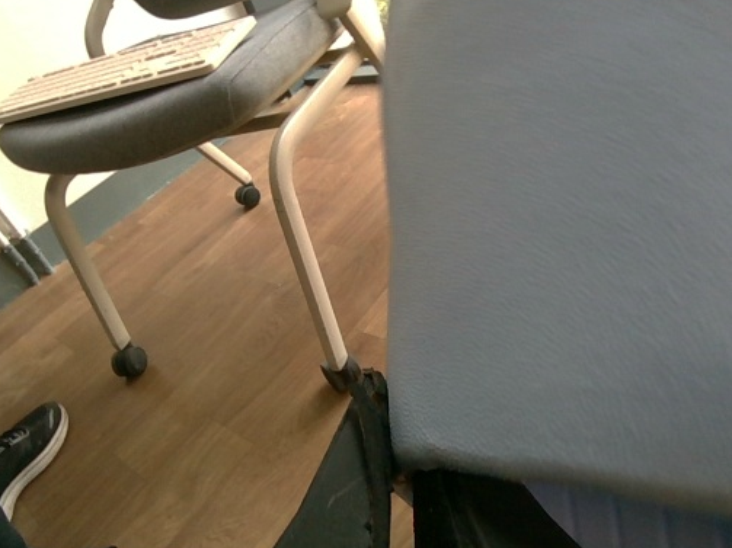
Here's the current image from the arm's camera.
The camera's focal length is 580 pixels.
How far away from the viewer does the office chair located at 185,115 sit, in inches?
24.8 inches.
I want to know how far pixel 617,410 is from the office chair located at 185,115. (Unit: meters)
0.637 meters.
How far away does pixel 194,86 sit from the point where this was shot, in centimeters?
62.5 centimeters.
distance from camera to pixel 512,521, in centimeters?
6.6 centimeters.
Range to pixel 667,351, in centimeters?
6.3 centimeters.
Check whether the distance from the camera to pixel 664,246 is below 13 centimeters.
Yes.
